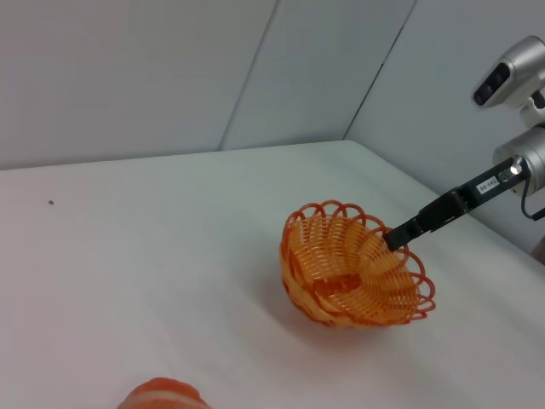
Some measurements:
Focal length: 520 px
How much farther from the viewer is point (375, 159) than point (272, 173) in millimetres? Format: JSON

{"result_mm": 249}

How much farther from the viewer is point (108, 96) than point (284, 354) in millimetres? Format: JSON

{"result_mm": 92}

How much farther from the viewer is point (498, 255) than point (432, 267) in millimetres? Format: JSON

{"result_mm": 136}

